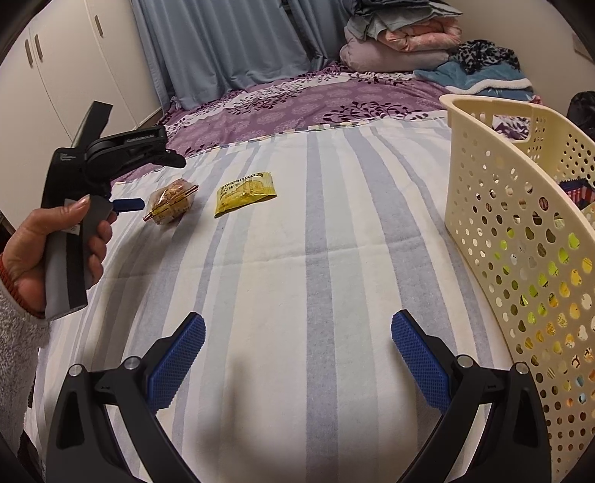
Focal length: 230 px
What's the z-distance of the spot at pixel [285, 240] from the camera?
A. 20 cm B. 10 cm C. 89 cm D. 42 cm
A
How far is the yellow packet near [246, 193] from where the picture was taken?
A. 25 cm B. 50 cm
A
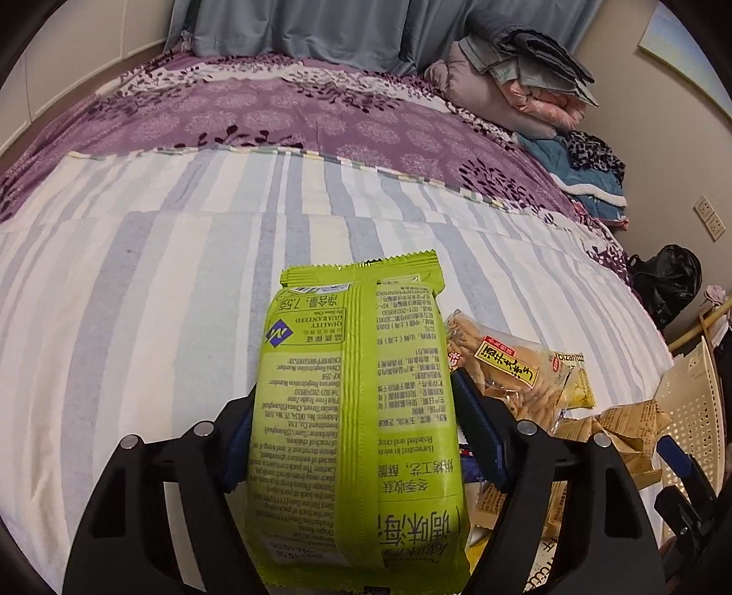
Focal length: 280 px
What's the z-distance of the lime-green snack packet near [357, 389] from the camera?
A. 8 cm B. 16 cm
A
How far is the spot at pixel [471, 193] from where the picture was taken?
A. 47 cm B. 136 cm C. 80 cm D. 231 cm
A
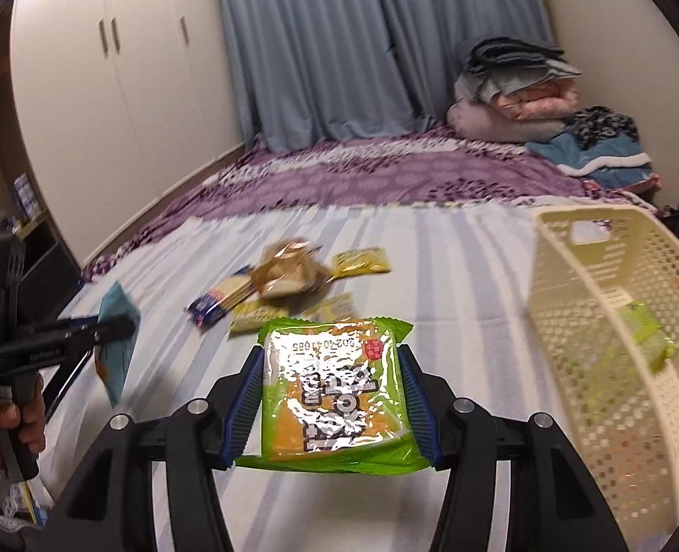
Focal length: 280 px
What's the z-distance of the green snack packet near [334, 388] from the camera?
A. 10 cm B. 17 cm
A
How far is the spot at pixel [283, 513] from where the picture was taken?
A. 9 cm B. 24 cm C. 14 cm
C
